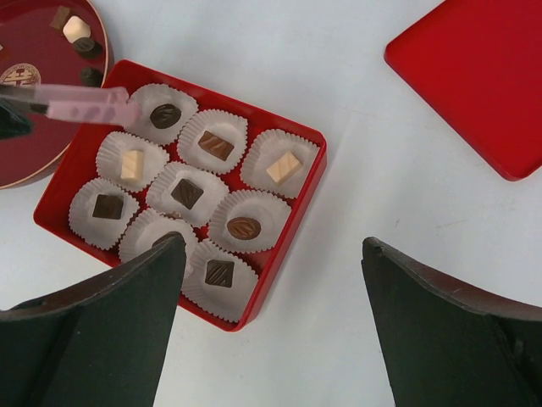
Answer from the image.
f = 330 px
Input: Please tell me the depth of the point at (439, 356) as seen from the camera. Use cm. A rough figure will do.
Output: The camera is 8 centimeters from the point at (439, 356).
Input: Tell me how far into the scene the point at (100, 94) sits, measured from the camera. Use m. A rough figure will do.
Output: About 0.29 meters from the camera.
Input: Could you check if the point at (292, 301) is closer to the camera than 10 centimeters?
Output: No
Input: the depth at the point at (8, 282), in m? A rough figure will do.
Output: I'd estimate 0.40 meters.
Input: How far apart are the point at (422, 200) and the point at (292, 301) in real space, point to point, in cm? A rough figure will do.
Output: Estimated: 17 centimeters.
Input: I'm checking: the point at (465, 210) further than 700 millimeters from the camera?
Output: No
